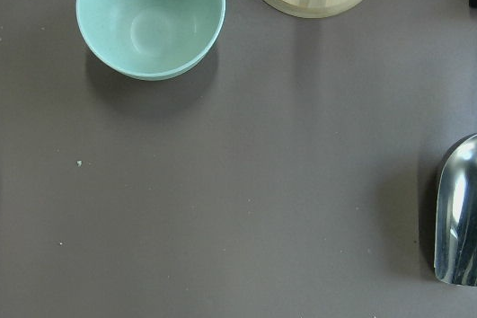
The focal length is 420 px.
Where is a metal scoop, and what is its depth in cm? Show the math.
Location: (459, 242)
Edges: (459, 144), (459, 284)
Apparent size = 284 - 144 = 140 px
Physical size: about 13.2 cm
Distance from the camera = focal length * physical size / apparent size = 420 * 13.2 / 140 = 39.6 cm
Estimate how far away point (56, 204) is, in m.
0.42
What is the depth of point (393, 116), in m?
0.41
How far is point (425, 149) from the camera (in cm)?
41.1
